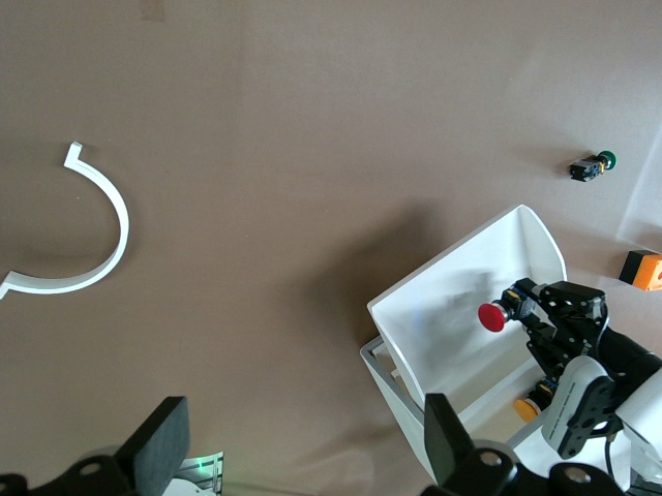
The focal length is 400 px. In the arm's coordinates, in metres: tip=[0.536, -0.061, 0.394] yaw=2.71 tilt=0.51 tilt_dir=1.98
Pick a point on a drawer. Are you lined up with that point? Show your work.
Drawer: pixel (455, 300)
Going straight down, the gripper lands at: (203, 186)
Error right in the image: about 0.288 m
Error up in the image: about -0.157 m
Image right, in the arm's axes = (cos(yaw), sin(yaw)) = (cos(2.71), sin(2.71)) = (-0.908, 0.418)
Image up, in the arm's axes = (-sin(yaw), cos(yaw)) = (-0.418, -0.908)
Move = error right * image right + error up * image up = 0.288 * (-0.908, 0.418) + (-0.157) * (-0.418, -0.908) = (-0.196, 0.263) m
Target = tip + move = (0.536, -0.061) + (-0.196, 0.263) = (0.340, 0.202) m
Distance to move = sqrt((-0.196)^2 + 0.263^2) = 0.328 m
Lined up (within 0.02 m)? 0.328 >= 0.02, so no
